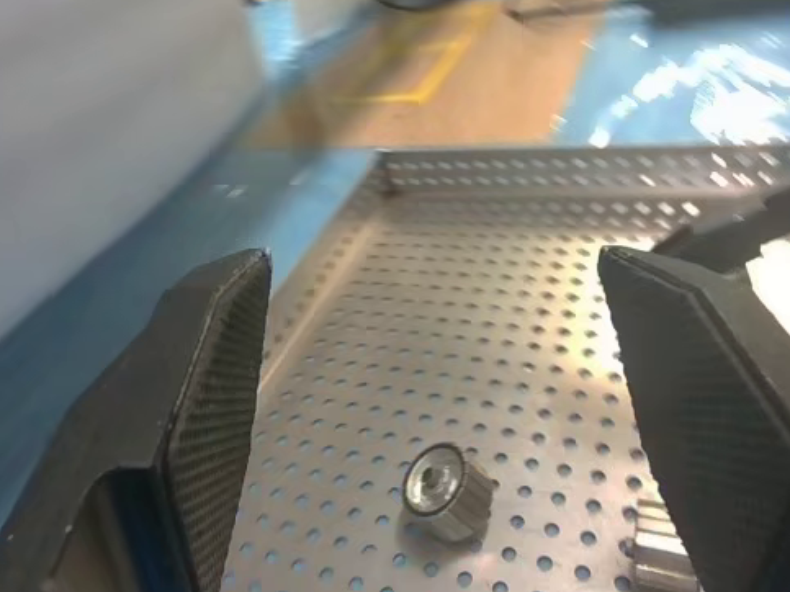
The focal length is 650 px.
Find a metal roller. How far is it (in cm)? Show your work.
Pixel: (448, 493)
Edges: (415, 459), (484, 529)
Apparent span = √((484 - 415)² + (529 - 459)²) = 98 px
Actual span ≈ 4.1 cm
Distance from the camera = focal length × actual span / apparent span = 650 × 4.1 / 98 = 27.2 cm
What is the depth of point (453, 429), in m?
0.329
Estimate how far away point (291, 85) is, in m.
0.852
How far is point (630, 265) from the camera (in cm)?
9.6
